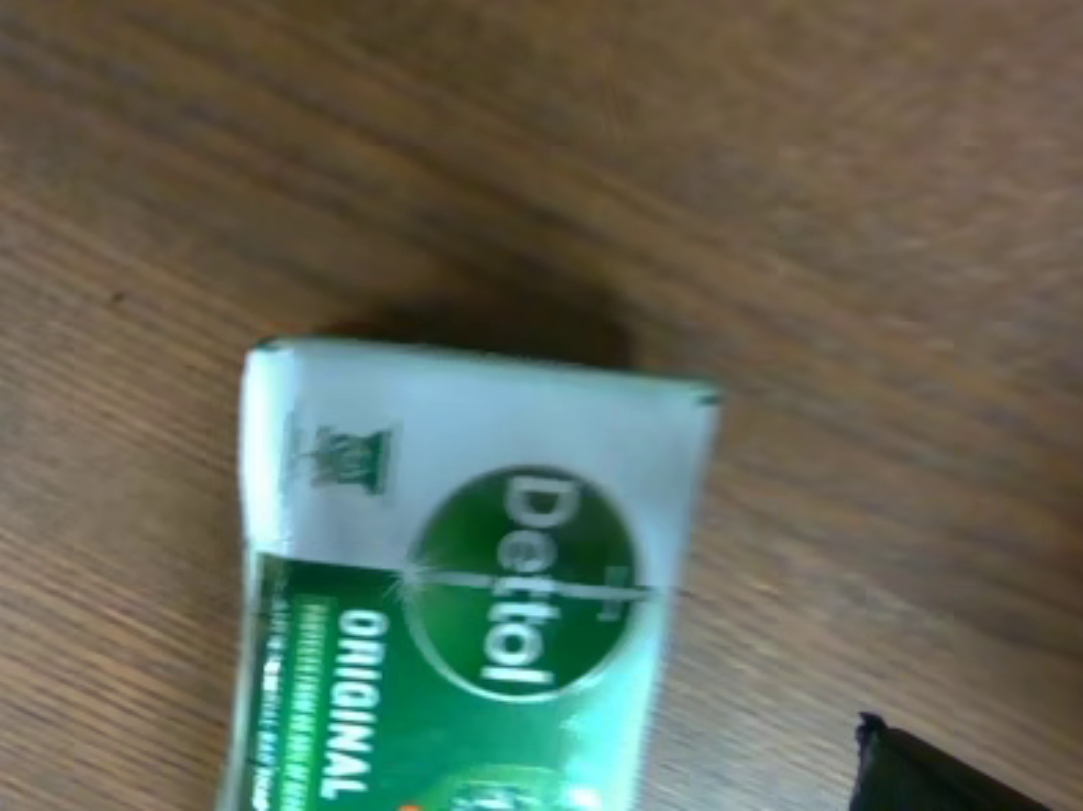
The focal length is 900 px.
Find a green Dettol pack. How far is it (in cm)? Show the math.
Position in the image: (471, 482)
Edges: (245, 647), (656, 680)
Span in pixels = sqrt((656 - 245)^2 + (680 - 647)^2) = 412 px
True span: about 5.0 cm
Distance from the camera = focal length * true span / span in pixels = 900 * 5.0 / 412 = 10.9 cm
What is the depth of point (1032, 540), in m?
0.142
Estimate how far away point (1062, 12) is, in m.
0.131
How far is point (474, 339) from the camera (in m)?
0.132
